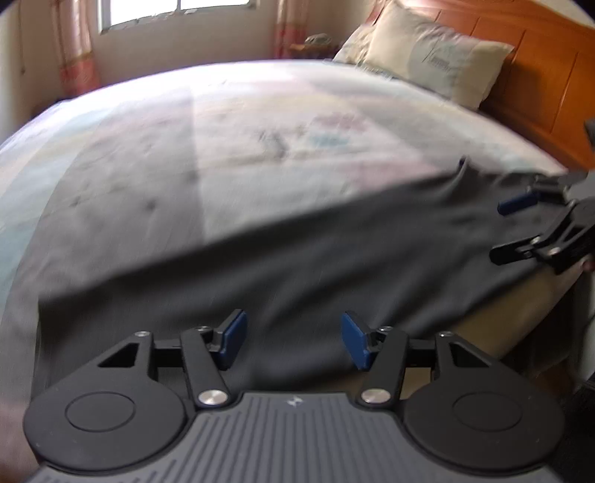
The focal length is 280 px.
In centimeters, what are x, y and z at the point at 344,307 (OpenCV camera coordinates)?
(3.5, 3.9, 19.0)

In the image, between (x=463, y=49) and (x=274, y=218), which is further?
(x=463, y=49)

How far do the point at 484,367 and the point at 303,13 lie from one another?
104.89 inches

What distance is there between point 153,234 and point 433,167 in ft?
1.282

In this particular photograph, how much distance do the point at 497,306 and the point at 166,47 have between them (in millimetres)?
2585

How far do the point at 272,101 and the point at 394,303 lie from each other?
54.0 cm

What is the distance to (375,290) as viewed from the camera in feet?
0.657

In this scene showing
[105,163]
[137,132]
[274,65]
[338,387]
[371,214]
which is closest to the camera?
[338,387]

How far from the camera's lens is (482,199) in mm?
312

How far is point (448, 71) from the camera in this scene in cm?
75.4

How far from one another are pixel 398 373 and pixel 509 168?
59.9cm

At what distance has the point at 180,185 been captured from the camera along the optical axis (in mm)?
296

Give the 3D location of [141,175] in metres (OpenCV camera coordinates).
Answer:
(-0.200, -0.100, 0.313)

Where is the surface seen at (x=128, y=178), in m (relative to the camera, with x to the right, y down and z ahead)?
(-0.218, -0.095, 0.308)

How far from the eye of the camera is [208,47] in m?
1.789

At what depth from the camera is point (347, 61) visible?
1.322 meters

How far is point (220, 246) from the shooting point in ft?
0.709

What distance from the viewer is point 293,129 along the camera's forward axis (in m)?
0.437

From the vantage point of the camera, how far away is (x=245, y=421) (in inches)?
2.03

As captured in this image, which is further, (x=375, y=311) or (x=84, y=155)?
(x=84, y=155)

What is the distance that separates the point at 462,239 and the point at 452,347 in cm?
20.3

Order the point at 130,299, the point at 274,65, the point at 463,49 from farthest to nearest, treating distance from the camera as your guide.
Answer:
the point at 274,65
the point at 463,49
the point at 130,299

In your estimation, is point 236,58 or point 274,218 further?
point 236,58
